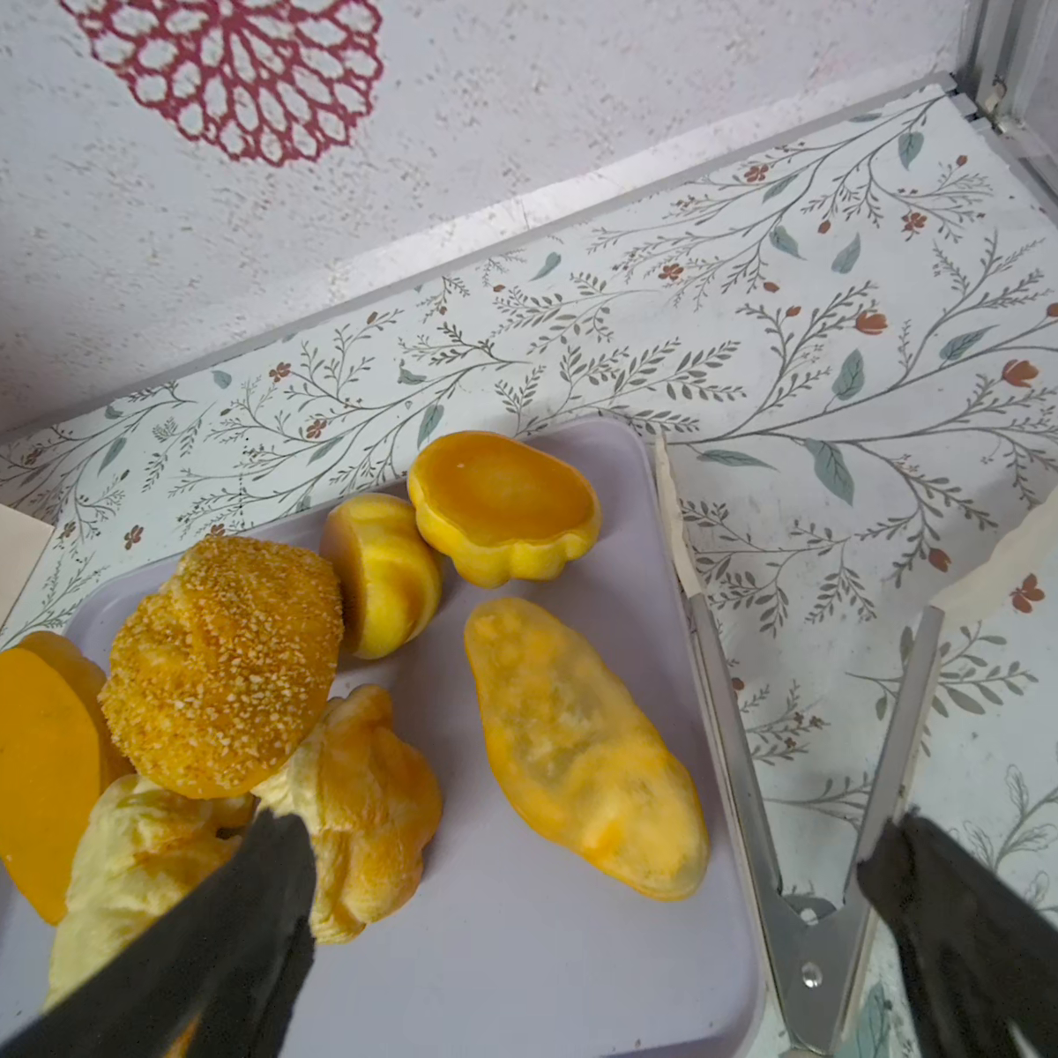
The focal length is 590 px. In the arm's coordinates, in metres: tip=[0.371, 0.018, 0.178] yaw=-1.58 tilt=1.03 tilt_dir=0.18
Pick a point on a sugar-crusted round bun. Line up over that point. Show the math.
Sugar-crusted round bun: pixel (215, 696)
Going straight down, the gripper lands at: (725, 872)
Offset right in the image ~ -0.154 m
Offset up in the image ~ 0.049 m
Image right, in the arm's axes = (cos(yaw), sin(yaw)) = (cos(-1.58), sin(-1.58)) = (-0.009, -1.000)
Image up, in the arm's axes = (-sin(yaw), cos(yaw)) = (1.000, -0.009)
Move = offset right * image right + offset up * image up = -0.154 * (-0.009, -1.000) + 0.049 * (1.000, -0.009) = (0.050, 0.154) m
Target = tip + move = (0.371, 0.018) + (0.050, 0.154) = (0.421, 0.172) m
Distance to move = sqrt(0.050**2 + 0.154**2) = 0.162 m
Lined up before moving (within 0.02 m)? 0.162 >= 0.02, so no
